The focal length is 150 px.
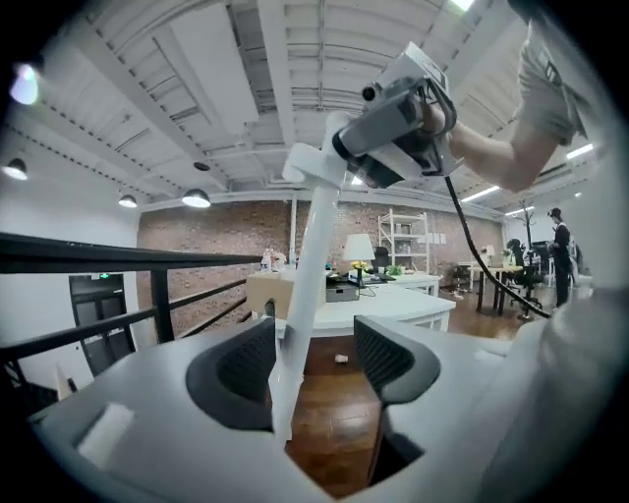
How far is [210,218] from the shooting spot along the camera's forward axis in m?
3.504

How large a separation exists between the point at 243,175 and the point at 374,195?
3469 mm

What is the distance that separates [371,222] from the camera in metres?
3.678

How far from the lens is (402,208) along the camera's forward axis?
3755 millimetres

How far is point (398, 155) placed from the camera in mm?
135

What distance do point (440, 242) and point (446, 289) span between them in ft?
4.687

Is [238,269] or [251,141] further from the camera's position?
[238,269]

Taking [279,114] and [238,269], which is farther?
[238,269]

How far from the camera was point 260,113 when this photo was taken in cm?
166.2

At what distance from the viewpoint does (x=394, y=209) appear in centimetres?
374.2

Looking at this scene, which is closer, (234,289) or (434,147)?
(434,147)

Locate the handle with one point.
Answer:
[310,266]

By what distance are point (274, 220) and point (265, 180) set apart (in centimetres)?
98.1

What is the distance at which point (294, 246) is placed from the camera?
3.430 m

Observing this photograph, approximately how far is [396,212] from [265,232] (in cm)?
348.0

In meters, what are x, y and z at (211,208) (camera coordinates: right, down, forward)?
(-2.853, -1.065, 3.526)

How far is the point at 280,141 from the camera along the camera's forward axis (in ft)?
7.657

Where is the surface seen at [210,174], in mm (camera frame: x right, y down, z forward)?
(-2328, -1622, 2698)
